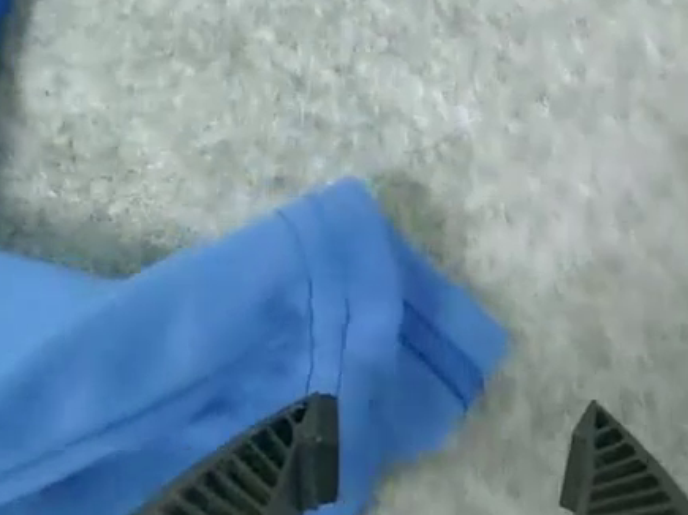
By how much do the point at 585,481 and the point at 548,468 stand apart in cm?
6.0

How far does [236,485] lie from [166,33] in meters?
0.108

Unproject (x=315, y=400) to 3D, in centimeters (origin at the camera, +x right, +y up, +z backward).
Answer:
(-0.5, -2.6, -12.7)

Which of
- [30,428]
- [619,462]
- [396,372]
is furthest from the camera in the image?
[396,372]

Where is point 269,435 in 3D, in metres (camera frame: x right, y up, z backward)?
(-0.012, -0.030, -0.118)

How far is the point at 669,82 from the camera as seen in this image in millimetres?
168

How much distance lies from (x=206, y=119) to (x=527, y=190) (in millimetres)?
76

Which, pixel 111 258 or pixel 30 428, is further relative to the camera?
pixel 111 258

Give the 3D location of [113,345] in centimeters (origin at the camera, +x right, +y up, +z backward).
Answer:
(-4.3, -1.7, -13.6)

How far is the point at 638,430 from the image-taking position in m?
0.162

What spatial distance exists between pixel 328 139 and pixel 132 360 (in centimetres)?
6.6

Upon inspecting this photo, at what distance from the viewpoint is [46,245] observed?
0.164 metres

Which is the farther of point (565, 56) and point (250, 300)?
point (565, 56)

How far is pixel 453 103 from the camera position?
16.8 cm

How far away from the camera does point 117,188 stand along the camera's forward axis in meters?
0.165

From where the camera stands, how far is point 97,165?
16.6 centimetres

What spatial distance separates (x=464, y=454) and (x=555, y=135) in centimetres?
7.8

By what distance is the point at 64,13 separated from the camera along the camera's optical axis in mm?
169

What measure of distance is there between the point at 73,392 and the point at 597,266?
0.116 meters

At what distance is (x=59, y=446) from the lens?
0.448ft

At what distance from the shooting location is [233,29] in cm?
16.9

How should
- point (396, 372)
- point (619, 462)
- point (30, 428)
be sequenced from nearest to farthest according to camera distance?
point (619, 462)
point (30, 428)
point (396, 372)

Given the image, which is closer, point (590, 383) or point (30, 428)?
point (30, 428)
